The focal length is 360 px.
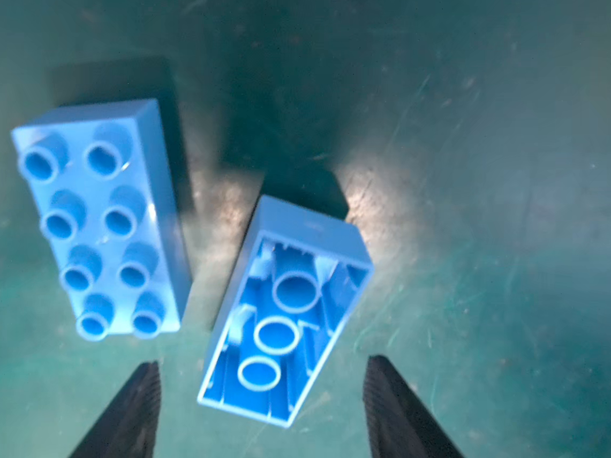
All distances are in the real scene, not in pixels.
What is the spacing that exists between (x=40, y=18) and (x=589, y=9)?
143 mm

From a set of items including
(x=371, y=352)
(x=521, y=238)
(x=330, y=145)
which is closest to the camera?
(x=330, y=145)

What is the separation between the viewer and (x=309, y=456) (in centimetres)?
18.0

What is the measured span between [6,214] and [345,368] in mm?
134

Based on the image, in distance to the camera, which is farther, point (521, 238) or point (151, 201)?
point (521, 238)

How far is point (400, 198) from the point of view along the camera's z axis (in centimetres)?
11.9

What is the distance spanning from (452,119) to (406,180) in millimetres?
20

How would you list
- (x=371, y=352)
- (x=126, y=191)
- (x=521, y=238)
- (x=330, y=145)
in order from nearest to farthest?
1. (x=126, y=191)
2. (x=330, y=145)
3. (x=521, y=238)
4. (x=371, y=352)

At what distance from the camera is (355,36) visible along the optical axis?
0.307 feet

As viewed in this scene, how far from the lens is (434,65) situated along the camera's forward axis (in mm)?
100

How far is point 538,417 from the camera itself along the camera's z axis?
175mm

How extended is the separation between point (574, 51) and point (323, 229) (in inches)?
3.10

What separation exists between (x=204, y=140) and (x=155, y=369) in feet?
0.195

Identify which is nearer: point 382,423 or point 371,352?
point 382,423

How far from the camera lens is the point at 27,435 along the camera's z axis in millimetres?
163

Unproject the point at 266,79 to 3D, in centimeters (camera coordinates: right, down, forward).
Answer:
(-1.1, -3.9, 9.6)

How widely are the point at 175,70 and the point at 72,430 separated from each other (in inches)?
6.33

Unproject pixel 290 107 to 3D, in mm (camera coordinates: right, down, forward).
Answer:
(-5, -33, 101)

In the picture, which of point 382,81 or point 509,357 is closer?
point 382,81

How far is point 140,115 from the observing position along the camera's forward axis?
0.082m

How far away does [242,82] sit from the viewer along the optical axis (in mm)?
96

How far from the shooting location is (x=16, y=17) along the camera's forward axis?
3.16 inches

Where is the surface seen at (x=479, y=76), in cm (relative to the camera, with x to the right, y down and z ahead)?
(4.6, -3.9, 10.3)
